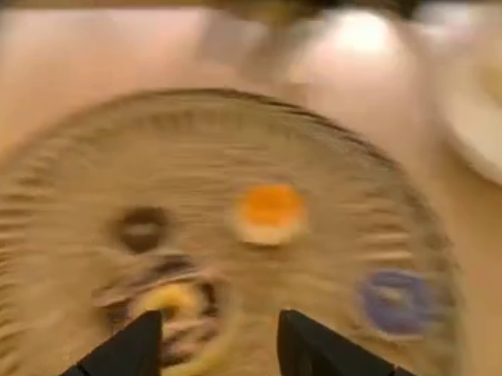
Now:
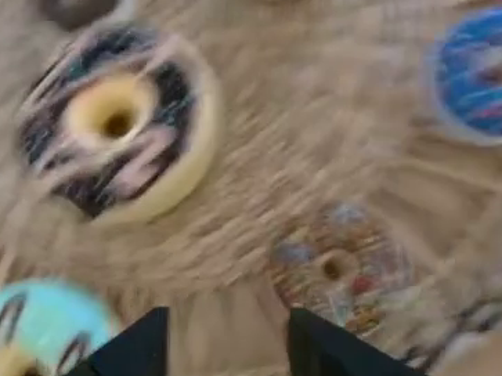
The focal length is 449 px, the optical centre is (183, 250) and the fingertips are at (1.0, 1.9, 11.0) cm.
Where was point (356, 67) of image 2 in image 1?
[311, 291]
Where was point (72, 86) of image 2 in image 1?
[138, 288]
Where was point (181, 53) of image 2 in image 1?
[216, 275]
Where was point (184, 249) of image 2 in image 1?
out of view
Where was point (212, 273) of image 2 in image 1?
out of view
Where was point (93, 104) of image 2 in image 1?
[156, 300]
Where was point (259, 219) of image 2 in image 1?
out of view
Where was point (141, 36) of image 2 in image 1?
[192, 263]
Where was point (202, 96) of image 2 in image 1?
[230, 301]
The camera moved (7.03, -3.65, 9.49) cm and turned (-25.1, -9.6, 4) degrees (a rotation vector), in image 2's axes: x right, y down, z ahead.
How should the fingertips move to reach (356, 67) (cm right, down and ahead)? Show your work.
Match in image 1: (311, 291)
Lens distortion: small
With the camera's turn undone = (311, 291) rotated by (25.1, 9.6, -4) degrees = (406, 69)
Shift in x = 406 - 356 = 50 px
Pixels from centre = 406 - 183 = 223 px
Depth = (focal length × move right - pixels from centre × move ahead) / shift = (449 × 7.03 - 223 × 9.49) / 50 = (3156.47 - 2116.27) / 50 = 1040.2 / 50 = 20.8 cm
Right of the camera = (x - centre x) × depth / focal length = (356 - 183) × 20.8 / 449 = 8.0 cm
Down from the camera = (y - centre y) × depth / focal length = (67 - 250) × 20.8 / 449 = -8.5 cm
Offset = (right, down, depth) - fingertips = (8.0, -8.5, 20.8) - (1.0, 1.9, 11.0) = (7.0, -10.4, 9.8) cm
Is that point where the fingertips would close? no
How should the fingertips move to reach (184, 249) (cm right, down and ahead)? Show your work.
Match in image 1: out of view, so can't triangulate
Depth by eye ≈ 20.9 cm
Right of the camera = (x - centre x) × depth / focal length = (184 - 183) × 20.9 / 449 = 0.0 cm
Down from the camera = (y - centre y) × depth / focal length = (249 - 250) × 20.9 / 449 = 0.0 cm
Offset = (right, down, depth) - fingertips = (0.0, 0.0, 20.9) - (1.0, 1.9, 11.0) = (-1.0, -1.9, 9.9) cm
Is that point where the fingertips would close? no
